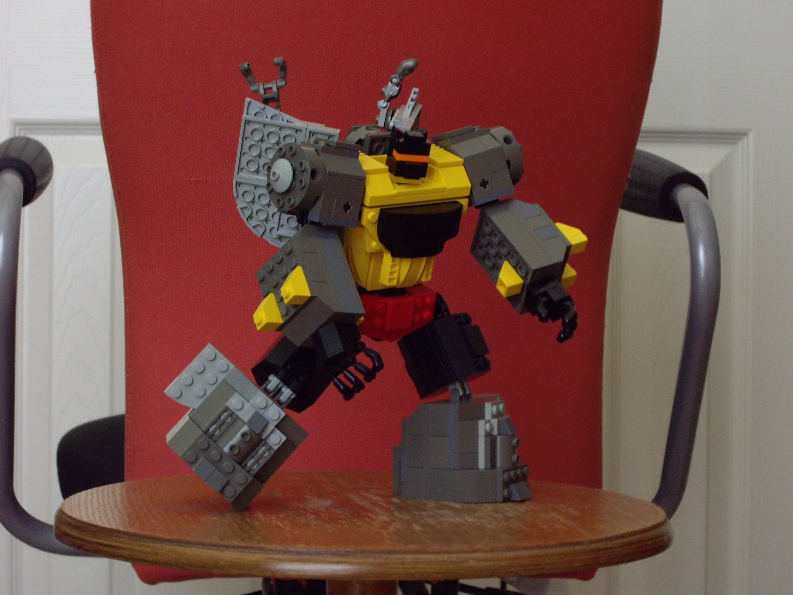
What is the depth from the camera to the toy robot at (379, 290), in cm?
104.0
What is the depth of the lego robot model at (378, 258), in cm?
104.0
